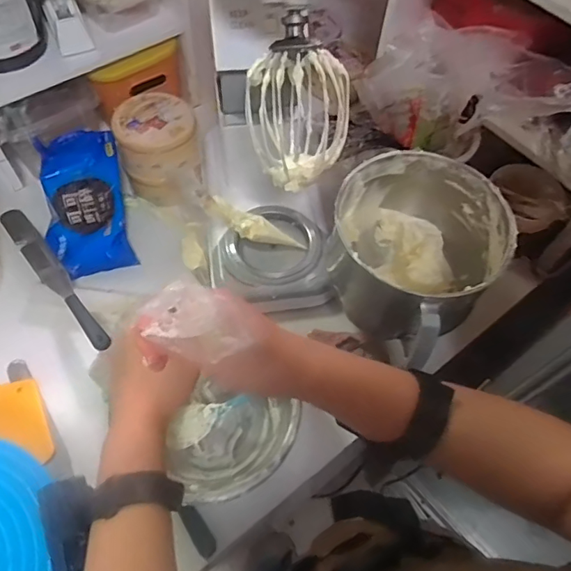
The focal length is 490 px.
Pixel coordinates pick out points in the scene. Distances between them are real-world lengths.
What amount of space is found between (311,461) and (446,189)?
0.44 metres

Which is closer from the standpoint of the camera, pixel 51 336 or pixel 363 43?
pixel 51 336

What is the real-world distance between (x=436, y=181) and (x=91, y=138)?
0.57 metres

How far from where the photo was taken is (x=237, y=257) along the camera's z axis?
778 millimetres

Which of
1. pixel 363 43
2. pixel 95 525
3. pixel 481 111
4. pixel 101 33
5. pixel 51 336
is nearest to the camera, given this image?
pixel 95 525

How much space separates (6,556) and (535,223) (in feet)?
2.80

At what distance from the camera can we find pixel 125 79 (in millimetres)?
871

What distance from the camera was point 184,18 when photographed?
856 millimetres

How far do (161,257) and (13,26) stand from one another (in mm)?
403

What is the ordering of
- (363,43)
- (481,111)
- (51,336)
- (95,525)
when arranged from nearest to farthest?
(95,525) → (481,111) → (51,336) → (363,43)

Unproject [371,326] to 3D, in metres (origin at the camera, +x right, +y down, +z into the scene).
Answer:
(0.123, 0.059, 0.703)

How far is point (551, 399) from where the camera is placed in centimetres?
90.7

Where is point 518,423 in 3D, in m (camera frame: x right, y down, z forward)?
(0.167, 0.099, 0.351)

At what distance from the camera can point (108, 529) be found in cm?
34.9

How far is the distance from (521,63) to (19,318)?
2.608 ft

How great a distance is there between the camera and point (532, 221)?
825mm

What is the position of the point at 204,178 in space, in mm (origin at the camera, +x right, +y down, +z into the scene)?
(-152, -200, 919)

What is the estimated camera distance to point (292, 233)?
82.3 cm

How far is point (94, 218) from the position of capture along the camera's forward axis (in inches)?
31.90

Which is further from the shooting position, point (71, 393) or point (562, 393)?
point (562, 393)

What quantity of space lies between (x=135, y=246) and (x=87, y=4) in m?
0.41

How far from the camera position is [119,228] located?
80.8cm
